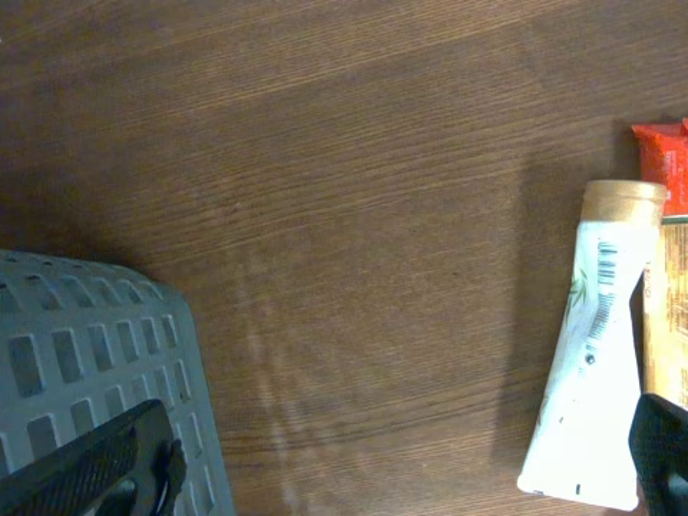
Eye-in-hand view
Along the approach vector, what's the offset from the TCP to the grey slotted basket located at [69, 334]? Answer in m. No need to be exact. 0.11
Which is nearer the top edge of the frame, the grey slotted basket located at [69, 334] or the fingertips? the grey slotted basket located at [69, 334]
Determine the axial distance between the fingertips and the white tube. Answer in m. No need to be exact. 0.14
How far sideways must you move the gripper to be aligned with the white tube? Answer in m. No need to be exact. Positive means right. +0.12
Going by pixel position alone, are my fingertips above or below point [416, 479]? above
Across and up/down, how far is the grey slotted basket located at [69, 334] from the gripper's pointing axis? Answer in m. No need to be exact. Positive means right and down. (-0.16, +0.06)
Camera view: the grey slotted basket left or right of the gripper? left
